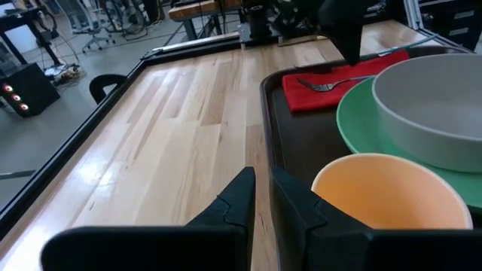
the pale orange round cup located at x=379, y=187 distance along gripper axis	7 cm.
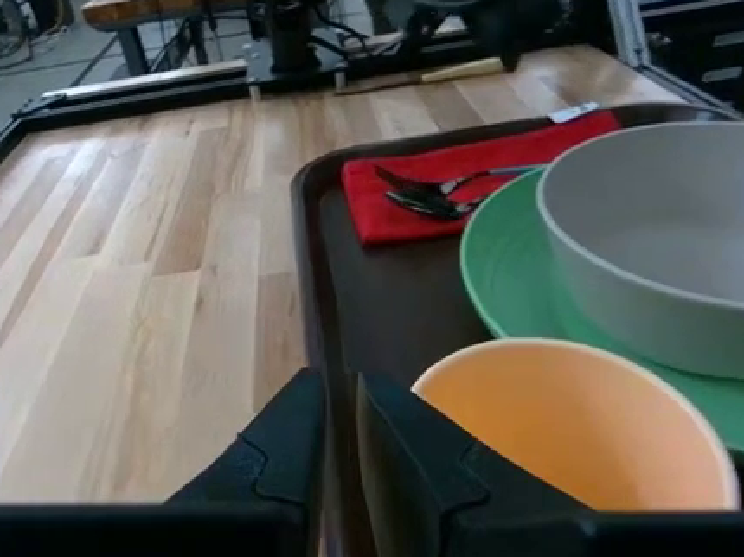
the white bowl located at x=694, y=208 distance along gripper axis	23 cm.
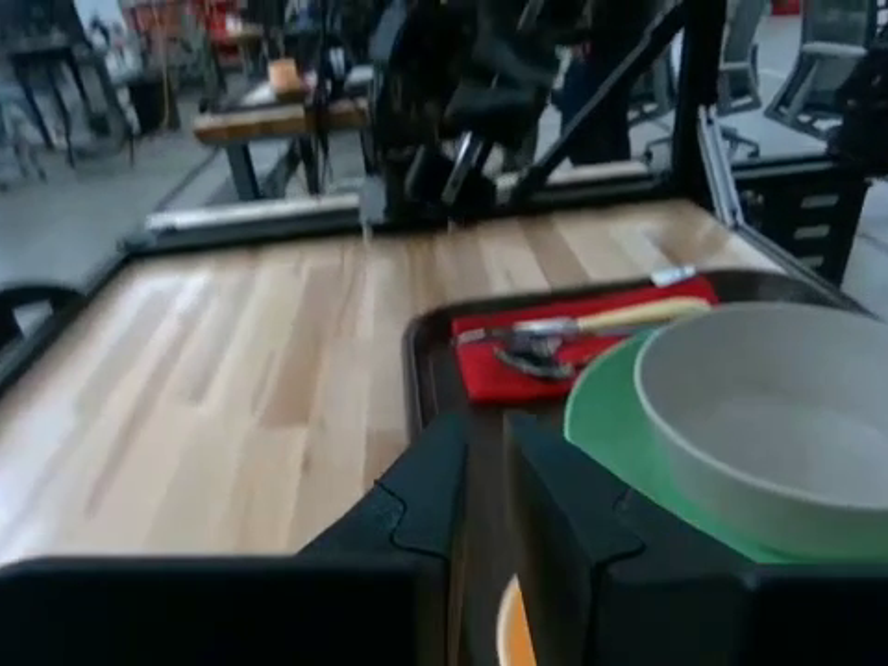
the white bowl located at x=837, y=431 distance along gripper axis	22 cm.
